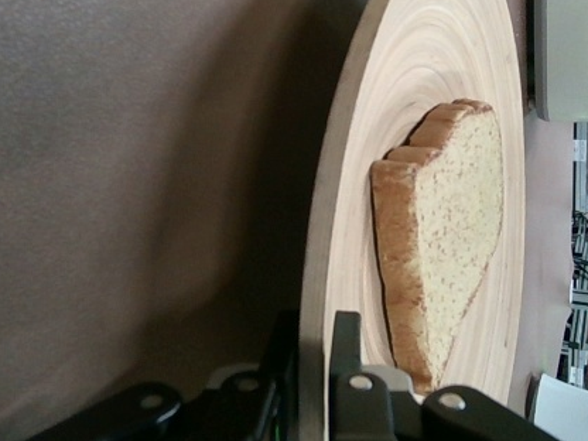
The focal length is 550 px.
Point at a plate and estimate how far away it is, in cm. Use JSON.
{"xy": [420, 51], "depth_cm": 24.2}
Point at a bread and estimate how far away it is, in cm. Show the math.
Pixel: (448, 222)
Endpoints: (432, 109), (447, 363)
Size in the image = √((447 - 432)² + (363 - 109)²) = 254 px
Real size ≈ 12.1 cm
Depth = focal length · real size / size in the image = 550 · 12.1 / 254 = 26.2 cm
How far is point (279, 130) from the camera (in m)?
0.197
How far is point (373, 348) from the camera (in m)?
0.229
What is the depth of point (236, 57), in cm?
17.5
